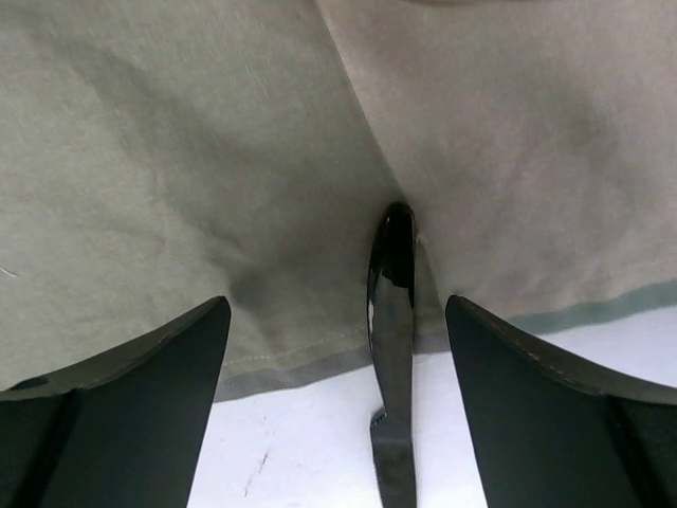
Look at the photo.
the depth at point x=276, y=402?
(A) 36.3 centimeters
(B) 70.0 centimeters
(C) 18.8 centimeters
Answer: C
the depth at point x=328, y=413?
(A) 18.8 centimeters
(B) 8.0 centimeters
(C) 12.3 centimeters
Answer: A
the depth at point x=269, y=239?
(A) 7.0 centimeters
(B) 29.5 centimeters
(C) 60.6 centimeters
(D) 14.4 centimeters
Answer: D
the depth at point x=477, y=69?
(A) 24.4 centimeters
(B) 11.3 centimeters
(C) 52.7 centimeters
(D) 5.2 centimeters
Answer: B
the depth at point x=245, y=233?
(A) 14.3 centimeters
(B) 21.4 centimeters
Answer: A
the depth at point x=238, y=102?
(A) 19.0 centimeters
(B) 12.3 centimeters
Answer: B
